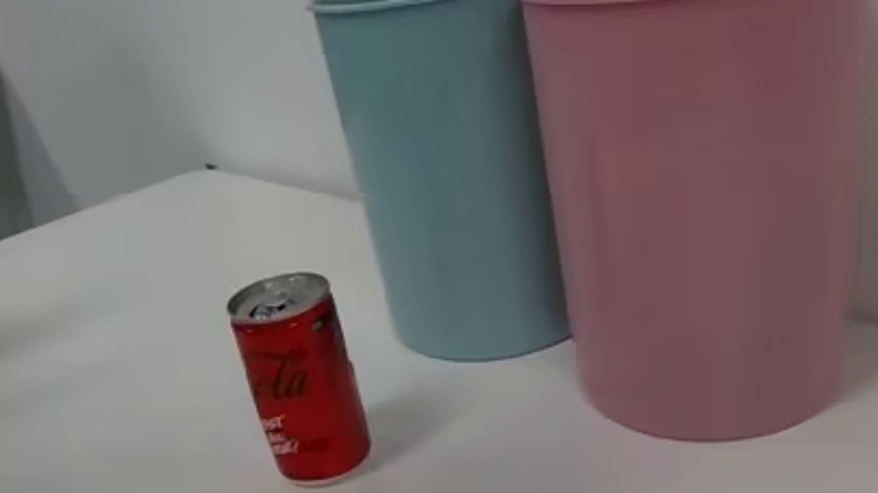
**Which side edge of the frame is the pink bin at x=700, y=150 closest to: right or left?**
Right

**Is a small rightward camera yaw a good way to centre the pink bin at x=700, y=150?**
Yes

